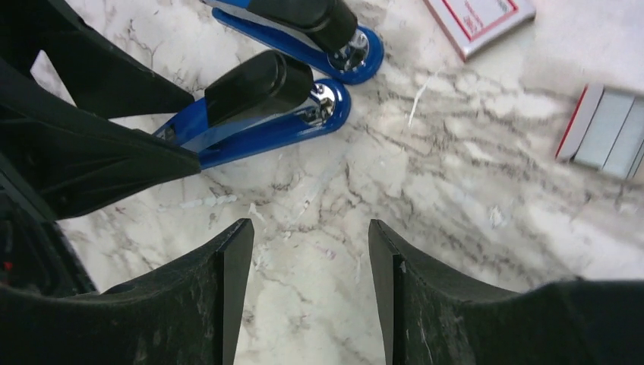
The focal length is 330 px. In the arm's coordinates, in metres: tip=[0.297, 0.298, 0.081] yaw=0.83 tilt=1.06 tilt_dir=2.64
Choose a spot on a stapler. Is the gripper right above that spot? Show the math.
Stapler: pixel (264, 108)
Where the gripper would land: (357, 227)
Offset right in the image ~ -0.029 m
Offset up in the image ~ 0.061 m
Image right, in the arm's axes = (cos(yaw), sin(yaw)) = (cos(0.83), sin(0.83)) = (0.675, 0.738)
Image up, in the arm's axes = (-sin(yaw), cos(yaw)) = (-0.738, 0.675)
Move = offset right * image right + offset up * image up = -0.029 * (0.675, 0.738) + 0.061 * (-0.738, 0.675) = (-0.065, 0.020) m
Target = tip + move = (0.297, 0.298) + (-0.065, 0.020) = (0.232, 0.318) m
Distance to move = sqrt((-0.065)**2 + 0.020**2) = 0.068 m
Lined up (within 0.02 m)? 0.068 >= 0.02, so no
